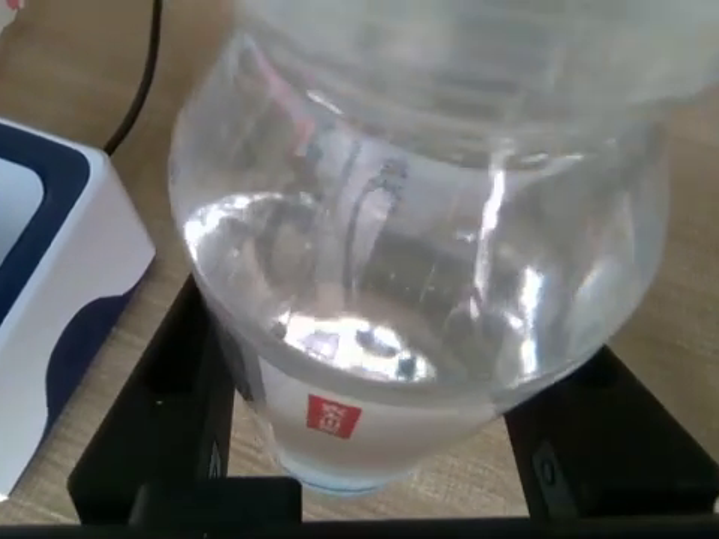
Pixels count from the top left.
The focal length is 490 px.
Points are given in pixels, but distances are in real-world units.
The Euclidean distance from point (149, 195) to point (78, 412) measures 10.7 cm.
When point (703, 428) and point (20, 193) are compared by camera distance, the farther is point (703, 428).
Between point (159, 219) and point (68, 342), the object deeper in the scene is point (159, 219).
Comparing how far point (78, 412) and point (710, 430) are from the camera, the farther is point (710, 430).
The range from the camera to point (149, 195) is 23.5 cm.
